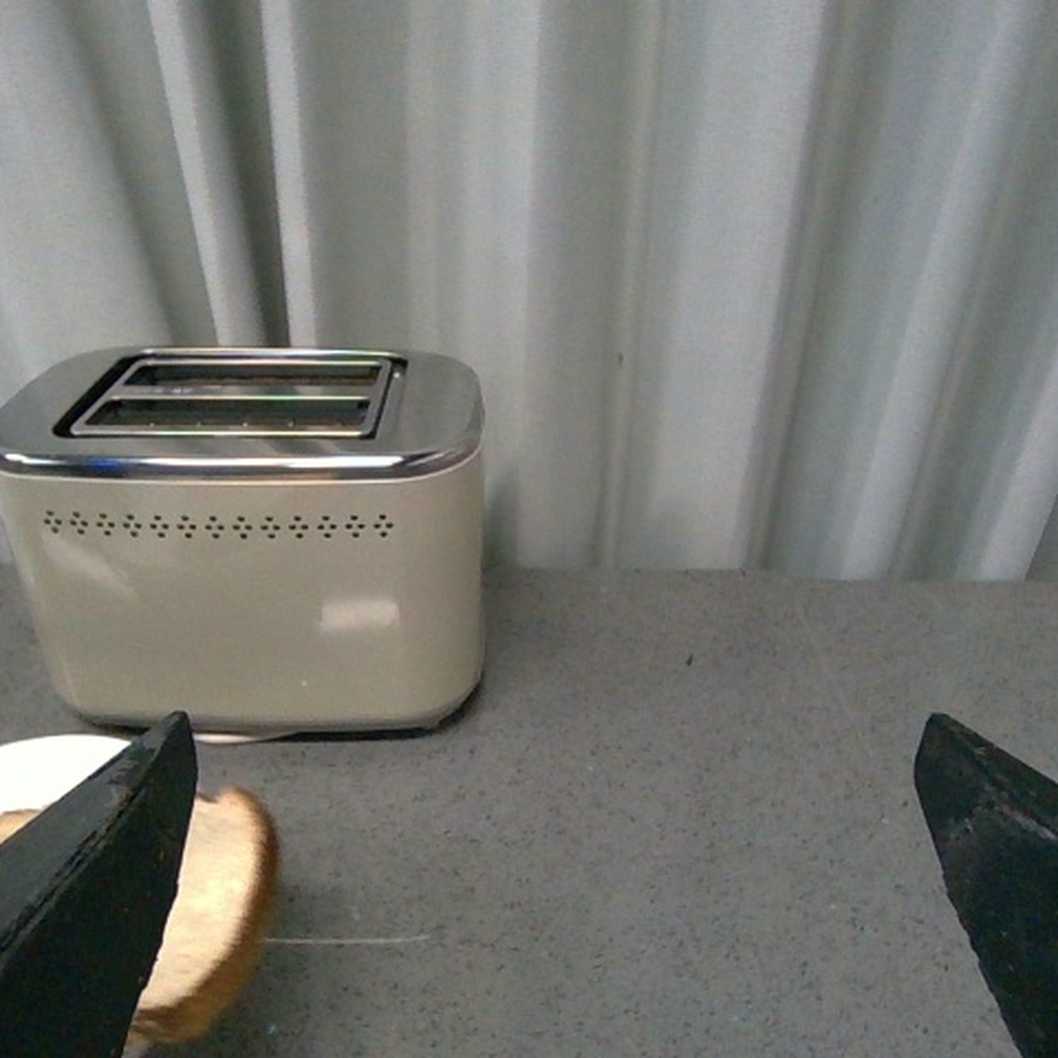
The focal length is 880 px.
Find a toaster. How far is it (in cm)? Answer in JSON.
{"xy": [247, 527], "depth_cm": 41.9}
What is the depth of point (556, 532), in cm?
67.4
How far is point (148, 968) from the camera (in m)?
0.089
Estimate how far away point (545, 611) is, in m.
0.609
